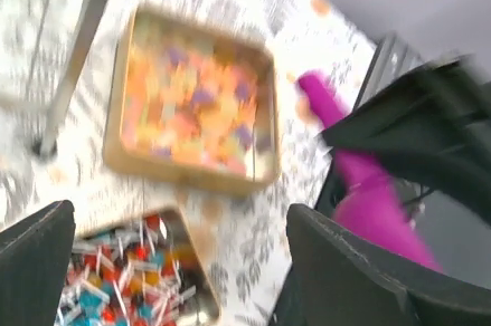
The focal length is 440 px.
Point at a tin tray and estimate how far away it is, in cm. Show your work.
Position in the image: (194, 93)
Opposite edges: (112, 85), (276, 117)
Size in the image = √((276 − 112)² + (117 − 85)²) = 167 px
True size ≈ 19.4 cm
Depth = focal length × true size ÷ size in the image = 440 × 19.4 ÷ 167 = 51.1 cm
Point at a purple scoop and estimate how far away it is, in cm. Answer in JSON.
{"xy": [369, 211], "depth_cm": 28.3}
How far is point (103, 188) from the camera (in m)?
0.439
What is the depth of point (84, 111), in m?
0.461
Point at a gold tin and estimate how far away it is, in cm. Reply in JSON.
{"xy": [198, 317], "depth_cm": 42.5}
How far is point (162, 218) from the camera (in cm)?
43.8
